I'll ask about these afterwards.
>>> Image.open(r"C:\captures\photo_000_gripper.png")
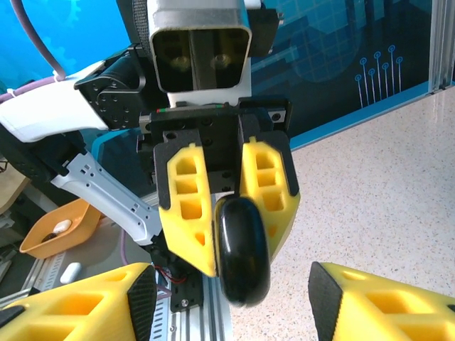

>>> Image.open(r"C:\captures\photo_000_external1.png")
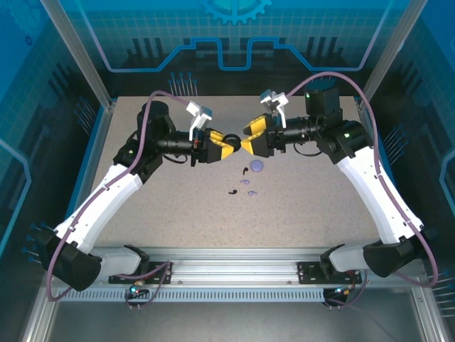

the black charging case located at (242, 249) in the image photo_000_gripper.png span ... 47 mm
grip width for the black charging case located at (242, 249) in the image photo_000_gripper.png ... 21 mm
